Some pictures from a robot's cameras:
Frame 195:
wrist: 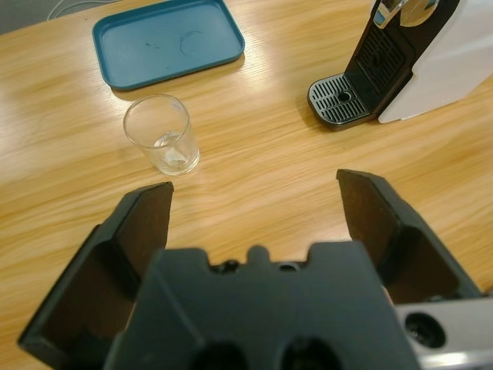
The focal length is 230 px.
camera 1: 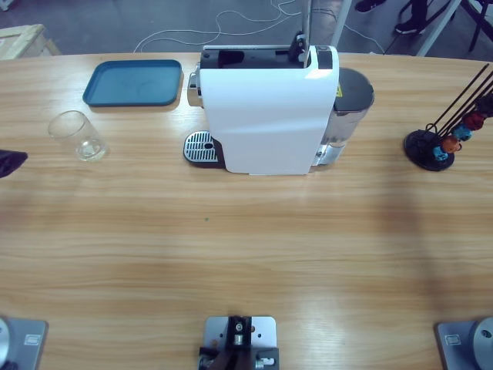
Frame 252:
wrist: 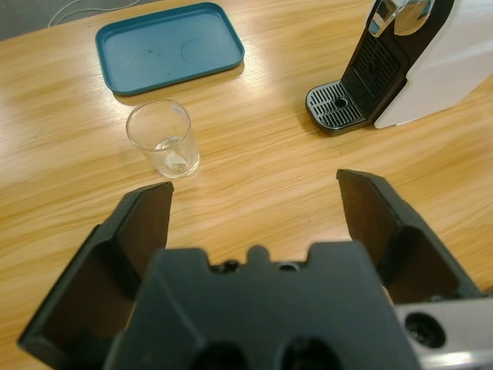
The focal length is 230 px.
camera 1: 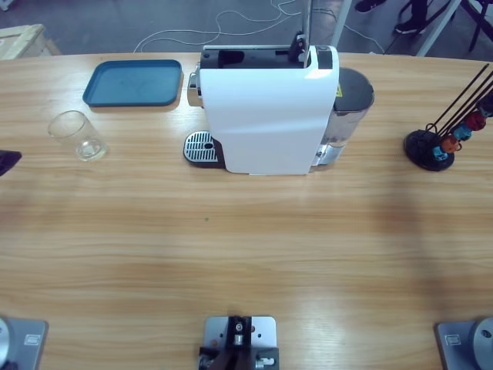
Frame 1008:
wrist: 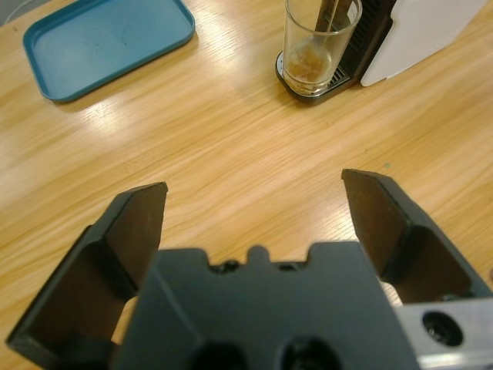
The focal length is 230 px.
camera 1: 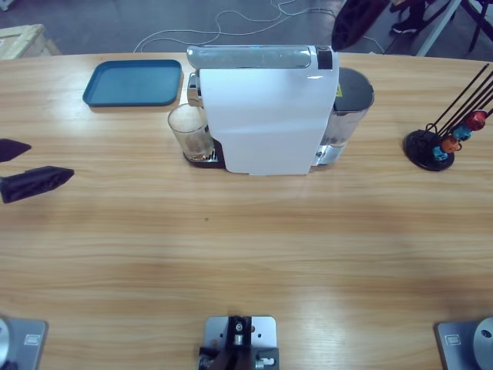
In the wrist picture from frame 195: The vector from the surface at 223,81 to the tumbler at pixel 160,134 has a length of 13.8 centimeters.
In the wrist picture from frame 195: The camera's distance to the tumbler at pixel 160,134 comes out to 34.3 centimeters.
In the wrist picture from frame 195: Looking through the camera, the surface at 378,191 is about 8.8 centimeters away.
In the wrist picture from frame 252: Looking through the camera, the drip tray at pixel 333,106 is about 35.5 centimeters away.
